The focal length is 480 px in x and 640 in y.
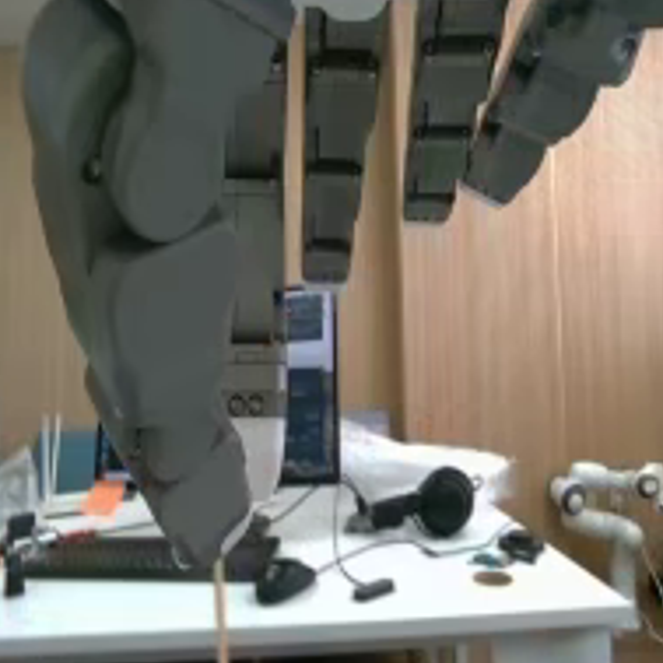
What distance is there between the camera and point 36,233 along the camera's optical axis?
113.11 inches

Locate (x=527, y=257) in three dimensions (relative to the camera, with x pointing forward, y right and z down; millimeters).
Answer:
(2633, 1069, -302)

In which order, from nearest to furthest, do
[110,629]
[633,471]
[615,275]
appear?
[110,629], [633,471], [615,275]

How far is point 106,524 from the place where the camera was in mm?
1113

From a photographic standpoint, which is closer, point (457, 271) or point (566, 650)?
point (566, 650)

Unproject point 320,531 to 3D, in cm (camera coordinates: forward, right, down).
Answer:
(100.0, -2.2, 31.6)

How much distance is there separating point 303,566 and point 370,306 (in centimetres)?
212.1

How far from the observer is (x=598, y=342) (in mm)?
2691

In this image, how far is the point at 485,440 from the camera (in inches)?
100.01

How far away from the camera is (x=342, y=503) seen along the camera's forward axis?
119.0cm

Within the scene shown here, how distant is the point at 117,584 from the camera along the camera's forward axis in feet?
2.550

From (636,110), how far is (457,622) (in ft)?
10.081

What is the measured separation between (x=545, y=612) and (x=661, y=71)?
3.209 meters

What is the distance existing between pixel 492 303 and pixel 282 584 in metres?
2.159

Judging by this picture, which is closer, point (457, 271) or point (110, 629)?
point (110, 629)

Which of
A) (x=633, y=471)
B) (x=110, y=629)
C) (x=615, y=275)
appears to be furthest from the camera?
(x=615, y=275)

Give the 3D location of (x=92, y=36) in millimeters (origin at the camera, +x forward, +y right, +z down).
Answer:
(60, -30, -28)

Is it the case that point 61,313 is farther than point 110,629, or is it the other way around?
point 61,313

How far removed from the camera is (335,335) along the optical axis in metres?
1.024

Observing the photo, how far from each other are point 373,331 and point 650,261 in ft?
5.325

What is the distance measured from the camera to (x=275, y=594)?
685 mm

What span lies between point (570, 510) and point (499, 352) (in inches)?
26.95

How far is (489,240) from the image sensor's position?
262.9 centimetres
